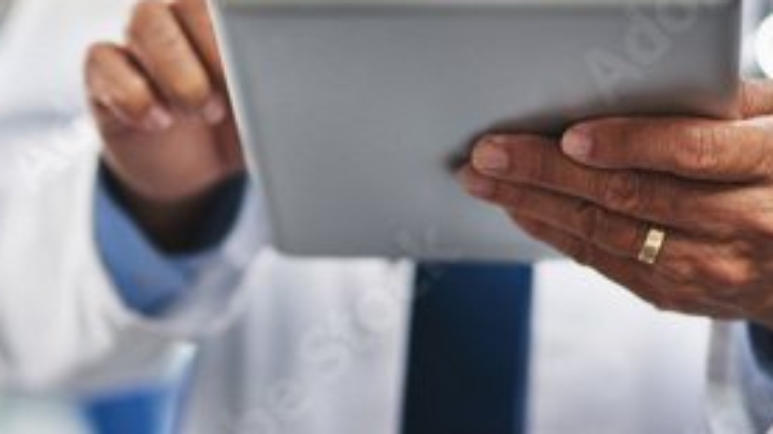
**Question:** distance camera the digital tablet located at 443,91
Give it in centimeters.
**Answer:** roughly 84.8 cm

